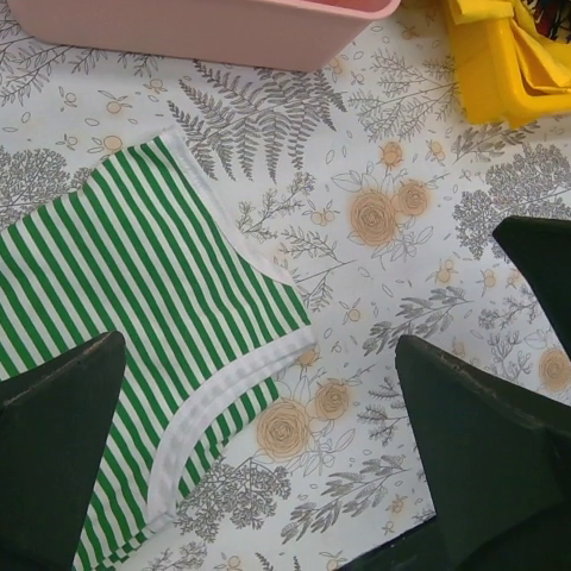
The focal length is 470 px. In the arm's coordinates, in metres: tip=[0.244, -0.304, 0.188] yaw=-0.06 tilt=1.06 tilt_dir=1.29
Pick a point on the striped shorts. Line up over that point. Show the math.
Striped shorts: at (108, 287)
Where the gripper would land: (173, 349)
Error right in the picture: about -0.040 m
Error up in the picture: about 0.038 m
Picture right, in the arm's axes = (cos(yaw), sin(yaw)) = (cos(-0.06), sin(-0.06)) = (0.998, -0.060)
Picture up, in the arm's axes = (-sin(yaw), cos(yaw)) = (0.060, 0.998)
Move = error right * picture right + error up * picture up = -0.040 * (0.998, -0.060) + 0.038 * (0.060, 0.998) = (-0.038, 0.040) m
Goal = tip + move = (0.244, -0.304) + (-0.038, 0.040) = (0.206, -0.264) m
Distance to move = sqrt((-0.038)^2 + 0.040^2) = 0.055 m
Lined up before the move (within 0.02 m)? 0.055 >= 0.02, so no
